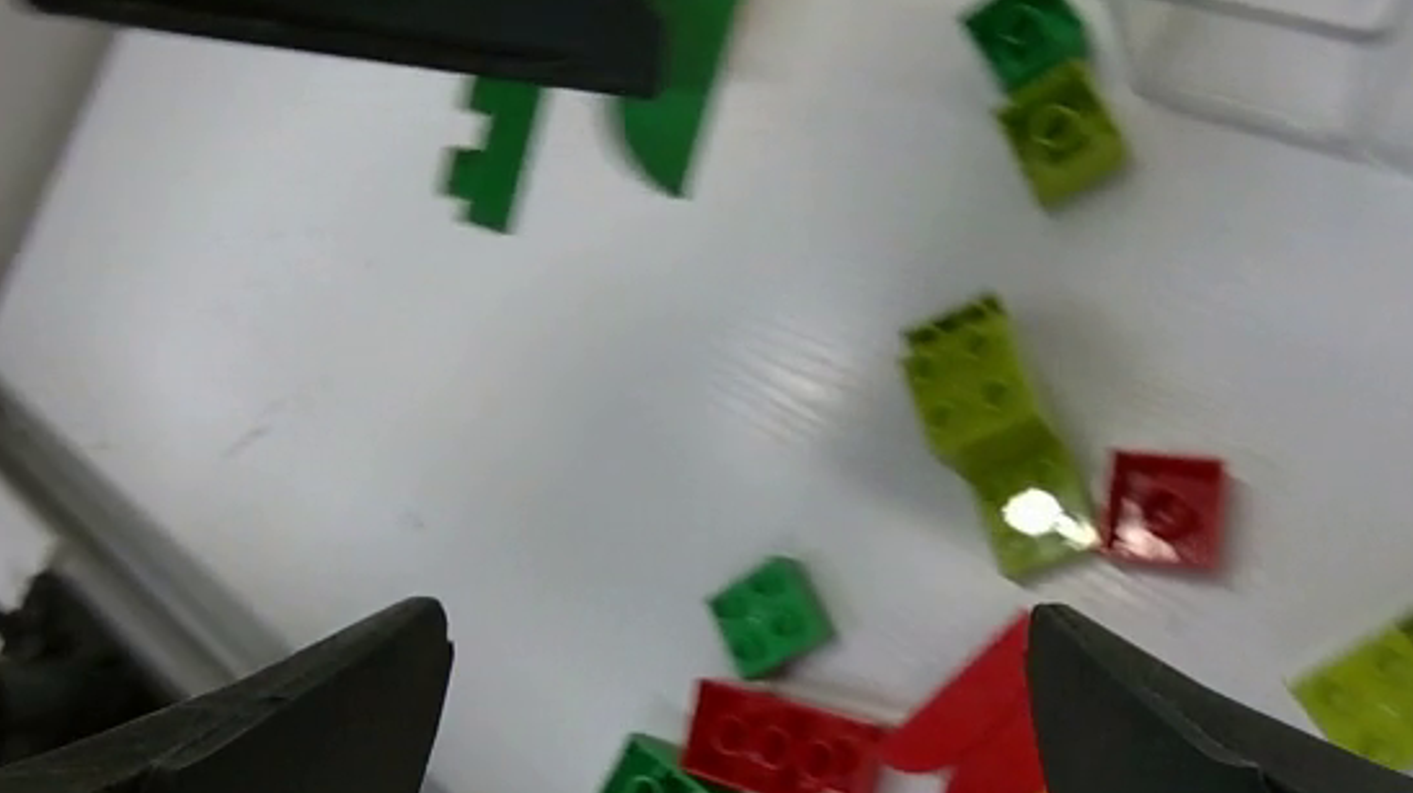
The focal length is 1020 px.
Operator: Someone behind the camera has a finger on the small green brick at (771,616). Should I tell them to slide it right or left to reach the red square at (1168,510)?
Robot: right
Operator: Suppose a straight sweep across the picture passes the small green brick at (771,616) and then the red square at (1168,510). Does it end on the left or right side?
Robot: right
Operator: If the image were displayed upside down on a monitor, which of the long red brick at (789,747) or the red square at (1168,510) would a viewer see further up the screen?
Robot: the long red brick
